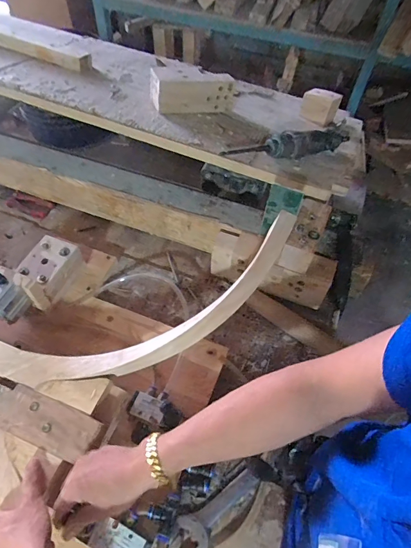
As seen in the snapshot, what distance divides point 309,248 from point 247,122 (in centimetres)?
36.5

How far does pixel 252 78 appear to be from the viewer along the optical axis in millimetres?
2422

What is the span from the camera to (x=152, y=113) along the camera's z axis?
749 mm

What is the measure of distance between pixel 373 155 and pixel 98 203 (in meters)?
1.334

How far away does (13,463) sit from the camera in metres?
0.448

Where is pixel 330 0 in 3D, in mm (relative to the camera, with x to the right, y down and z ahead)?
(464, -1012, 1358)

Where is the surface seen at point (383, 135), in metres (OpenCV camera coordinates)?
(0.767, -0.597, 1.582)

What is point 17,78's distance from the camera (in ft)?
2.578

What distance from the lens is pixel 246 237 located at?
677 millimetres

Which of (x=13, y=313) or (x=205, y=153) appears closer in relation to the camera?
(x=13, y=313)

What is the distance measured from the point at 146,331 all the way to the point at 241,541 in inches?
13.58

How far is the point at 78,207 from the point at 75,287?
22.2cm

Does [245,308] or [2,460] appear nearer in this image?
[2,460]

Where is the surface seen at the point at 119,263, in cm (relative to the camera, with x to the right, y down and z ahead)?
(-18.2, -2.1, 75.6)

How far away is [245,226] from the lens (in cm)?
69.4

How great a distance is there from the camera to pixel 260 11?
139.1 centimetres

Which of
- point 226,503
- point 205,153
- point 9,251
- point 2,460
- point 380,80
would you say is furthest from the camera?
point 380,80

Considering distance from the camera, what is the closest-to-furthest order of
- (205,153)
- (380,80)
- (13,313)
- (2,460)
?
1. (2,460)
2. (13,313)
3. (205,153)
4. (380,80)

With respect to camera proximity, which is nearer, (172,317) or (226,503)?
(226,503)

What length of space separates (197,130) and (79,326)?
0.449 meters

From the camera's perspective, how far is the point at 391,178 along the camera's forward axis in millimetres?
1647

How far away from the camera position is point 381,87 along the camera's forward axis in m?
1.727

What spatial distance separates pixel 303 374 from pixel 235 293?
0.663ft
